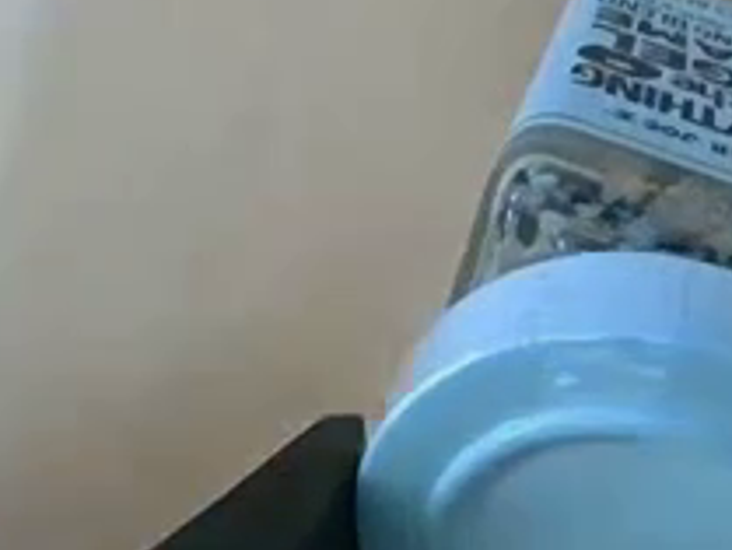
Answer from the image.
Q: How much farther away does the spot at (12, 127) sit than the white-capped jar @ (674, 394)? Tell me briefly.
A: It's 16.0 centimetres deeper.
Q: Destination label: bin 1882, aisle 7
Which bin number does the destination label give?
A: Bin 1882
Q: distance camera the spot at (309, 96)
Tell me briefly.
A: The camera is 21.9 centimetres from the spot at (309, 96).
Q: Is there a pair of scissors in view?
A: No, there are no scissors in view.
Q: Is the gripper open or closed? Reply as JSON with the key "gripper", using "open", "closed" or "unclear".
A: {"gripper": "unclear"}
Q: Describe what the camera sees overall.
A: A clear seasoning jar with a pale lid and a printed label lies at the right of the view, with its lid toward the camera and a mix of dark and light bits inside. A dark, angular piece, probably a gripper finger, touches the lid from the lower left. The background is a plain, blurry tan surface.
